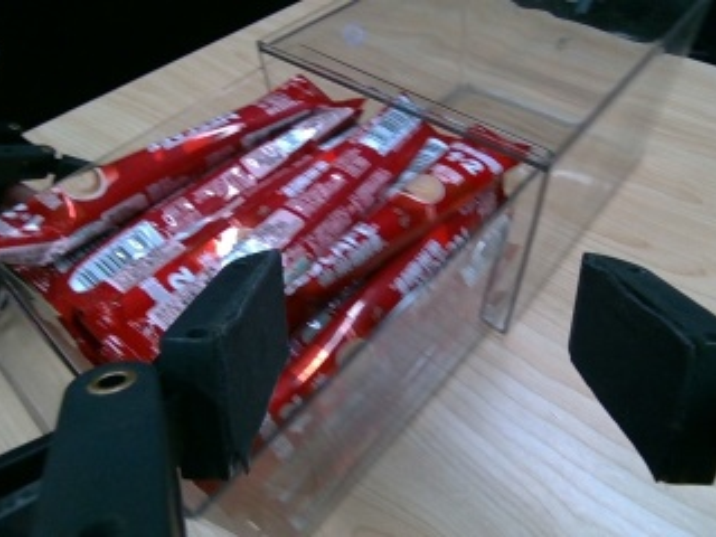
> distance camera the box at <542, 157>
Approximately 6.6 inches
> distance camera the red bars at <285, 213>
Approximately 6.5 inches
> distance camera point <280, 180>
Approximately 7.3 inches
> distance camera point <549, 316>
Approximately 9.9 inches
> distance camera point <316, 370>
Approximately 5.3 inches
